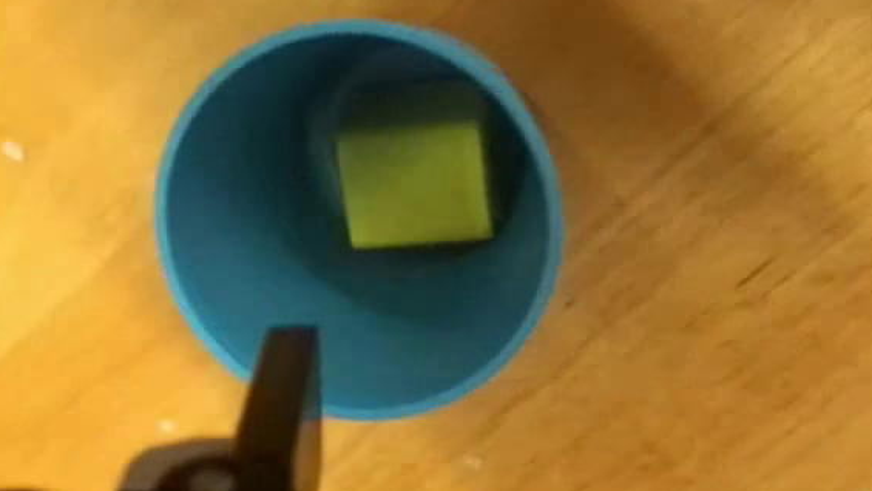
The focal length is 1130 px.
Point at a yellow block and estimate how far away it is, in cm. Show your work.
Location: (414, 187)
Opposite edges: (407, 89), (420, 248)
Span in pixels = sqrt((420 - 407)**2 + (248 - 89)**2) = 160 px
Actual span ~ 3.8 cm
Depth = focal length * actual span / span in pixels = 1130 * 3.8 / 160 = 26.8 cm
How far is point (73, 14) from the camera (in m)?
0.287
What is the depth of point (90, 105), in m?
0.295
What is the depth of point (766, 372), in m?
0.288
